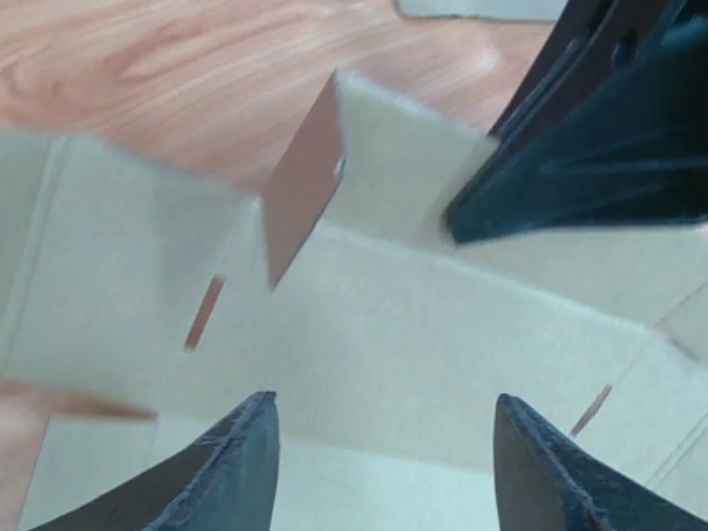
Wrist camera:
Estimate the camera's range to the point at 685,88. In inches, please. The z-distance from the camera to the point at 685,88 is 7 inches.
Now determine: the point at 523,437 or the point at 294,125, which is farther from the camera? Of the point at 523,437 and the point at 294,125, the camera is farther from the point at 294,125.
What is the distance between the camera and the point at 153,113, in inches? Seen from the camera, the point at 153,113 lies at a depth of 13 inches.
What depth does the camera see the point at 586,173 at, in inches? By my estimate, the point at 586,173 is 8 inches from the camera.
